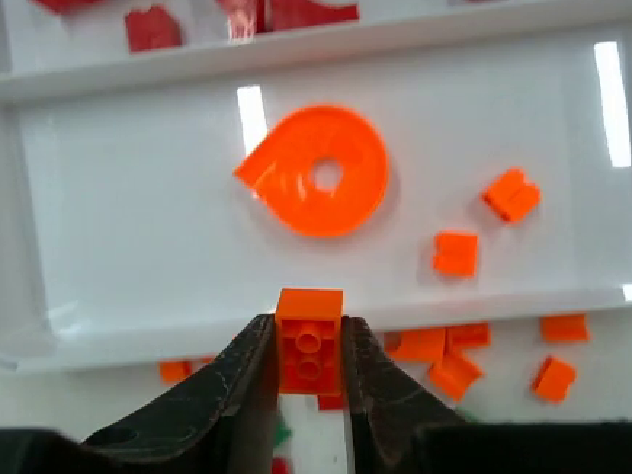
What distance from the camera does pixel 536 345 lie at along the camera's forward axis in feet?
0.724

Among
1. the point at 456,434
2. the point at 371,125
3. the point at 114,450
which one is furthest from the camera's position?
the point at 371,125

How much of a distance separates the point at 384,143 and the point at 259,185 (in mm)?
52

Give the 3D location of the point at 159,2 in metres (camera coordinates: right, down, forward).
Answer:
(-0.062, -0.093, 0.231)

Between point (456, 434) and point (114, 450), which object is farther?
point (114, 450)

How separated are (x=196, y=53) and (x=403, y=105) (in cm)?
7.9

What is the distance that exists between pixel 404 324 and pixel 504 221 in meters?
0.062

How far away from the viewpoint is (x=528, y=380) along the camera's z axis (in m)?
0.221

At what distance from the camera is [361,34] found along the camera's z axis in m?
0.202

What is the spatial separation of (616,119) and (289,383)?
0.526ft

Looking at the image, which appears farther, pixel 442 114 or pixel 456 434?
pixel 442 114

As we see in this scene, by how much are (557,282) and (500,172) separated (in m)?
0.048

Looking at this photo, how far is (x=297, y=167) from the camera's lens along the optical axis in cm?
21.2

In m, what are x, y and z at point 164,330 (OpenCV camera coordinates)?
(-0.062, 0.039, 0.233)

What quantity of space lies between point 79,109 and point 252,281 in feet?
0.327

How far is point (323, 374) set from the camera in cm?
14.4

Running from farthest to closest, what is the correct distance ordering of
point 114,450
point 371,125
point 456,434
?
1. point 371,125
2. point 114,450
3. point 456,434

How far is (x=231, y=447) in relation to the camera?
9.2 cm

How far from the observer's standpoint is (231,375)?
101 mm

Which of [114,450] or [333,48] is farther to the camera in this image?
[333,48]

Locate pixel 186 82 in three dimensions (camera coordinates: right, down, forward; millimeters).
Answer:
(-51, -61, 230)

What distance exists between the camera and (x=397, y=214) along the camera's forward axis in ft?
0.731

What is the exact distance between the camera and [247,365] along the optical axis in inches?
4.24
